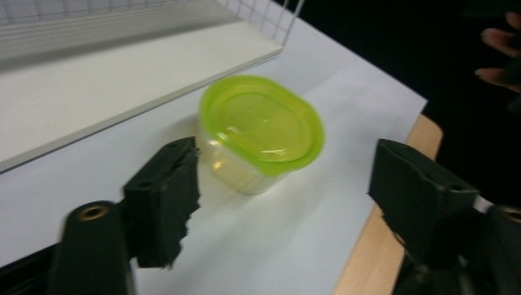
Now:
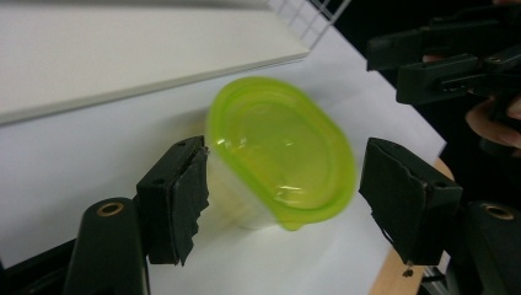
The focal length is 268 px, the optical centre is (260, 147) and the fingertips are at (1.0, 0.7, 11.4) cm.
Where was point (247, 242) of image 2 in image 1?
[251, 205]
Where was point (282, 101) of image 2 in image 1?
[254, 90]
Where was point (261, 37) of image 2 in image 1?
[236, 45]
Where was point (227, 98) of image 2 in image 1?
[210, 99]
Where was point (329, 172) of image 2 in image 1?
[303, 134]
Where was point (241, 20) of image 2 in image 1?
[217, 34]
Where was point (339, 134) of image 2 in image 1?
[306, 106]
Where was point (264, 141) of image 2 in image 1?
[247, 123]
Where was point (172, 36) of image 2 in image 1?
[161, 60]
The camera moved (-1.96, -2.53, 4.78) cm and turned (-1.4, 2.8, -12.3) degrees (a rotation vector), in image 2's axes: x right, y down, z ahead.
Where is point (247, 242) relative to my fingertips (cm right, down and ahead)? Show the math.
In image 1: (251, 205)
Lens distortion: small
Without the rotation = (251, 205) rotated by (1.4, -2.8, 12.3) degrees = (227, 194)
Parallax in y = 194 - 242 = -48 px
Pixels from centre = 194 - 147 = 47 px
Depth = (focal length * move down - pixels from centre * move ahead) / parallax = (268 * (-2.53) - 47 * 4.78) / (-48) = (-678.04 - 224.66) / (-48) = -902.7 / (-48) = 18.8 cm
Right of the camera = (x - centre x) * depth / focal length = (247 - 260) * 18.8 / 268 = -0.9 cm
Down from the camera = (y - centre y) * depth / focal length = (242 - 147) * 18.8 / 268 = 6.7 cm
Offset = (right, down, depth) - fingertips = (-0.9, 6.7, 18.8) - (1.0, 0.7, 11.4) = (-1.9, 6.0, 7.4) cm
If I closed now, would that point be between the fingertips? no
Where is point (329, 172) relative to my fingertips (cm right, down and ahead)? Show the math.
In image 1: (303, 134)
Lens distortion: small
Without the rotation = (303, 134) rotated by (1.4, -2.8, 12.3) degrees = (292, 136)
Parallax in x = 292 - 329 = -37 px
Pixels from centre = 292 - 260 = 32 px
Depth = (focal length * move right - pixels from centre * move ahead) / parallax = (268 * (-1.96) - 32 * 4.78) / (-37) = (-525.28 - 152.96) / (-37) = -678.24 / (-37) = 18.3 cm
Right of the camera = (x - centre x) * depth / focal length = (329 - 260) * 18.3 / 268 = 4.7 cm
Down from the camera = (y - centre y) * depth / focal length = (172 - 147) * 18.3 / 268 = 1.7 cm
Offset = (right, down, depth) - fingertips = (4.7, 1.7, 18.3) - (1.0, 0.7, 11.4) = (3.7, 1.0, 6.9) cm
If I closed now, would that point be between the fingertips? no
